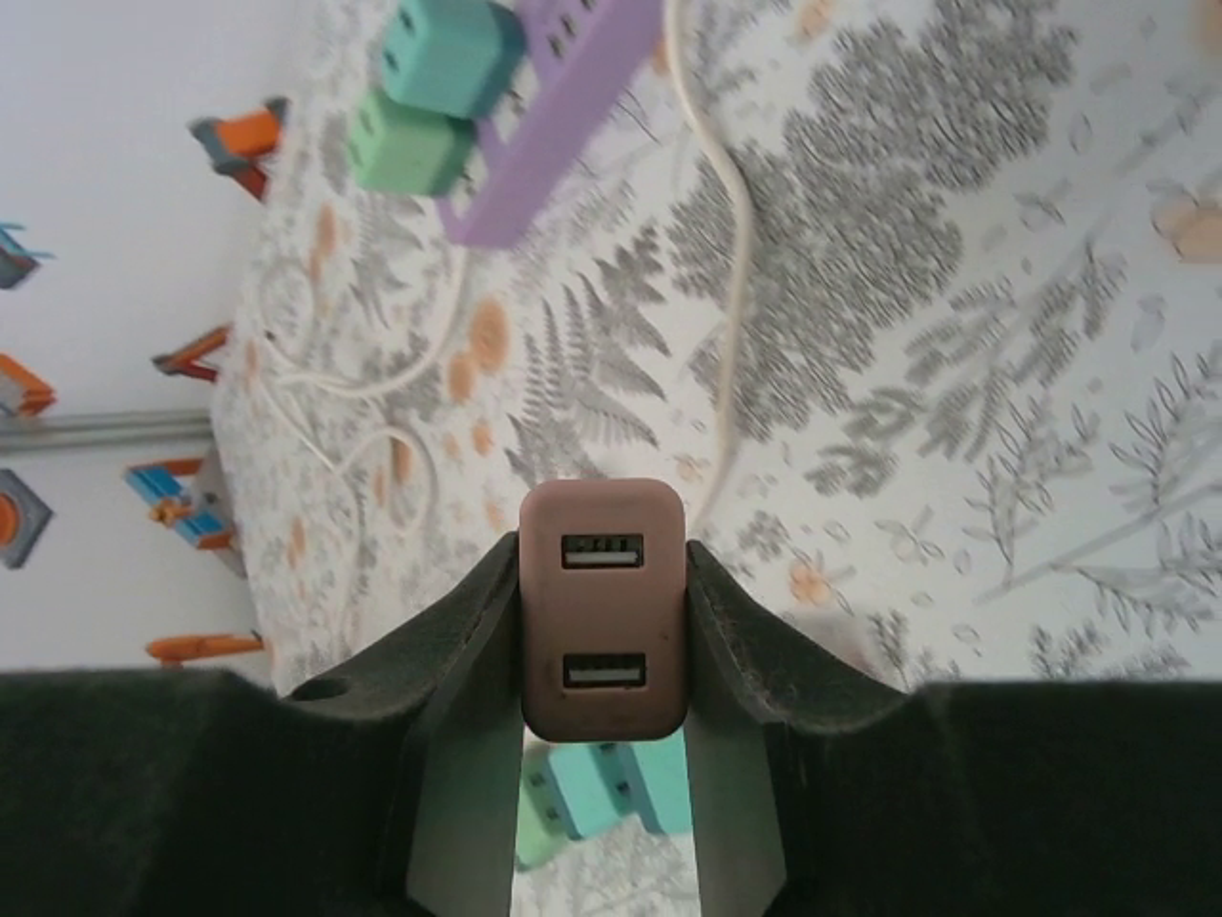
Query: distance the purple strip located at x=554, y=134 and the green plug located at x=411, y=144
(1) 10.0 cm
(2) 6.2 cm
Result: (2) 6.2 cm
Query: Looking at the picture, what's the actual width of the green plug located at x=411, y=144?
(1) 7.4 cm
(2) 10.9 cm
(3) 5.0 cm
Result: (3) 5.0 cm
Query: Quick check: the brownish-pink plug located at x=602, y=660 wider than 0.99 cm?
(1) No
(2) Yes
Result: (2) Yes
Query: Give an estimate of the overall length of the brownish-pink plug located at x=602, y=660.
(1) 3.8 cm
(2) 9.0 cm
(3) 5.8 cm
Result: (1) 3.8 cm
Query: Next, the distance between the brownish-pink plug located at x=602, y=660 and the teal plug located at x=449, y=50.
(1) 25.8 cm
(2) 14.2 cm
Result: (1) 25.8 cm
